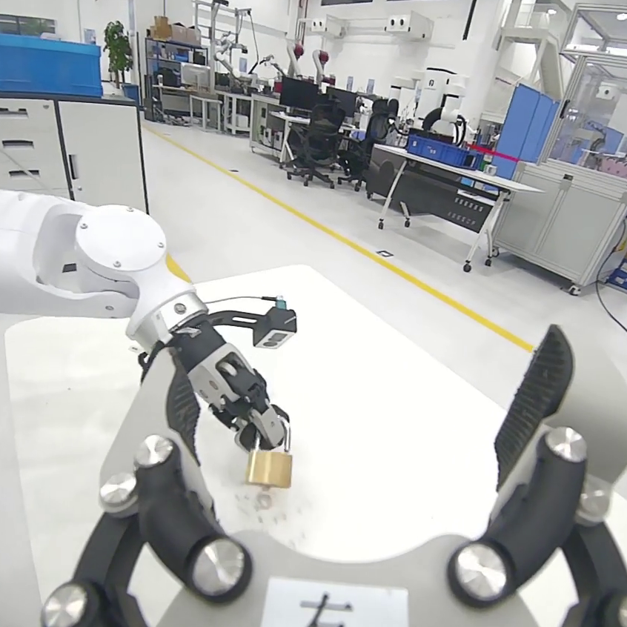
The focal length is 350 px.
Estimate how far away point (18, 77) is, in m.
1.614
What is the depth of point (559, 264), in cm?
295.1
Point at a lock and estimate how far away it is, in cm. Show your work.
Pixel: (268, 468)
Endpoints: (251, 451), (290, 454)
Apparent span = sqrt((290 - 251)**2 + (454 - 451)**2) = 39 px
Real span ~ 4.1 cm
Depth = focal length * real span / apparent span = 350 * 4.1 / 39 = 36.8 cm
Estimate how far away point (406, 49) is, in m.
6.096
